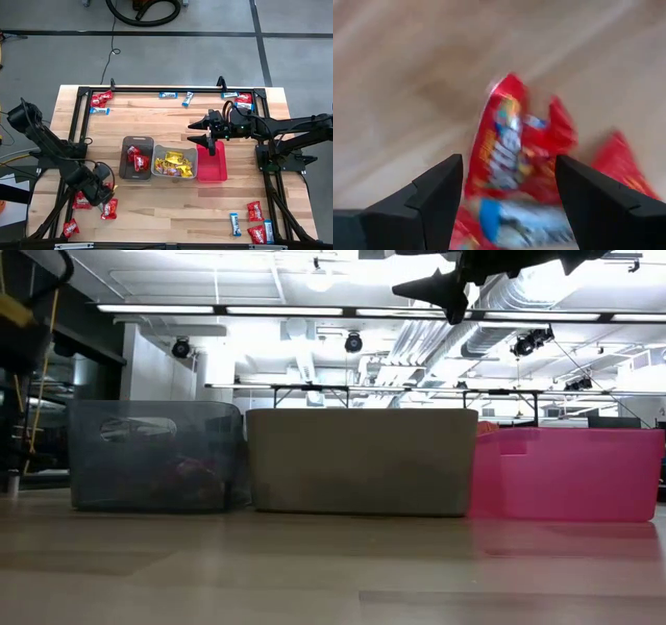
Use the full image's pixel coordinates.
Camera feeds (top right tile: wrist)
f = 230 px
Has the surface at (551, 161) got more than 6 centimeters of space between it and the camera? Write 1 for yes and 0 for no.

1

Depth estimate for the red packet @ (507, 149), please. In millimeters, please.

117

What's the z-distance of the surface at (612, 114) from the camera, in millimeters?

137

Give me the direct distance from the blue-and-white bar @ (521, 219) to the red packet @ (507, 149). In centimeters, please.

5.1

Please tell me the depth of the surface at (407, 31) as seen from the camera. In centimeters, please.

10.7

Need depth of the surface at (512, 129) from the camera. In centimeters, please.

11.4

